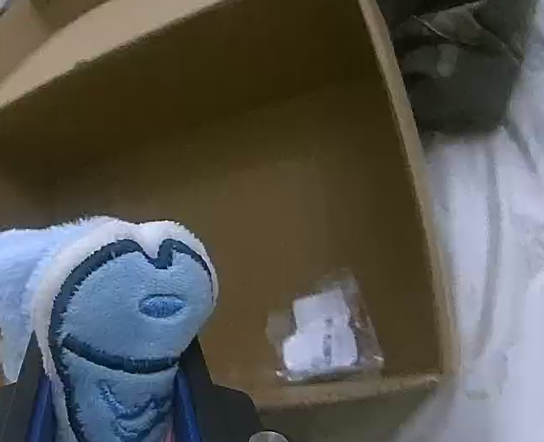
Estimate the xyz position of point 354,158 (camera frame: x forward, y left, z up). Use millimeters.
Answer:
(308, -50, 36)

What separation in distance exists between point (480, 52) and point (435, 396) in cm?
18.6

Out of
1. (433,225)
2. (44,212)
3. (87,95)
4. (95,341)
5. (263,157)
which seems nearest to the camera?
(95,341)

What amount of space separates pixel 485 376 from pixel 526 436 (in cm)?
3.8

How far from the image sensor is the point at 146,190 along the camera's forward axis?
14.30 inches

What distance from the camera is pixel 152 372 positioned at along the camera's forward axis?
0.314ft

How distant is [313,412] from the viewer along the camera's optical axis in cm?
26.7

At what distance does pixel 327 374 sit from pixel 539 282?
0.125m

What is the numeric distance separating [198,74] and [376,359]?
18.7cm

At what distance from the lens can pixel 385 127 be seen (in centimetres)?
30.4

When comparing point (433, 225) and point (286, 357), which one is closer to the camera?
point (433, 225)

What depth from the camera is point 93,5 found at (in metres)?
0.419

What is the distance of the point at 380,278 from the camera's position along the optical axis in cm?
28.3

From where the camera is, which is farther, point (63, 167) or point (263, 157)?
point (63, 167)

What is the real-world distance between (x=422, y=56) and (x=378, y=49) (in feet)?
0.321

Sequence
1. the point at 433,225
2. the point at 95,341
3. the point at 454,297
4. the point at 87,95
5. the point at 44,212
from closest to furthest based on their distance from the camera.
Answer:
1. the point at 95,341
2. the point at 433,225
3. the point at 454,297
4. the point at 87,95
5. the point at 44,212

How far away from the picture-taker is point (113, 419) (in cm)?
9.5

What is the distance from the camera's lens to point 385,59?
202 mm

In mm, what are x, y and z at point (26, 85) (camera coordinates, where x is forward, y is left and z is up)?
(295, 152, 88)

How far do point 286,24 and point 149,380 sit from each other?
0.705 ft

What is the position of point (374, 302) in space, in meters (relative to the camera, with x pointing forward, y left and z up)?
(0.279, -0.057, -0.043)

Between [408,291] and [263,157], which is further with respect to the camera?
[263,157]

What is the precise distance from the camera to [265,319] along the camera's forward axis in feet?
0.989
